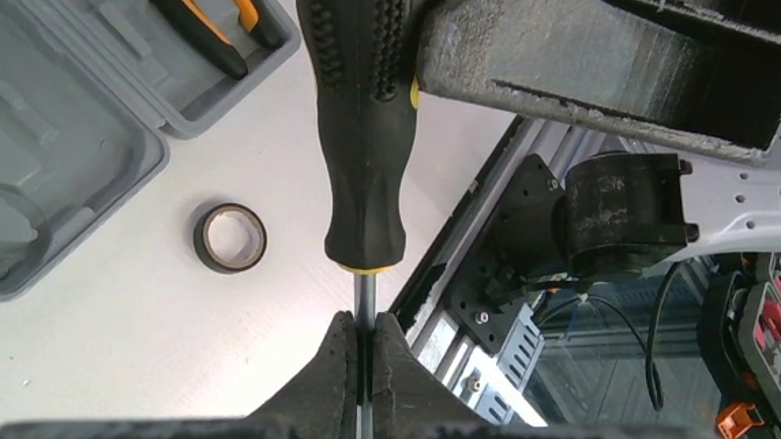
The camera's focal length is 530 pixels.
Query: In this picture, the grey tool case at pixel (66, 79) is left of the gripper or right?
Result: Left.
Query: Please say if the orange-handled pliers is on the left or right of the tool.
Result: Left.
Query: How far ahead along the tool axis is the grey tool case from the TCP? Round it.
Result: 17 cm.
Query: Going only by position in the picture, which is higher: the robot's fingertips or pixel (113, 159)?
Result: Pixel (113, 159).
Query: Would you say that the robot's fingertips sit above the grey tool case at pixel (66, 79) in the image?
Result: No.
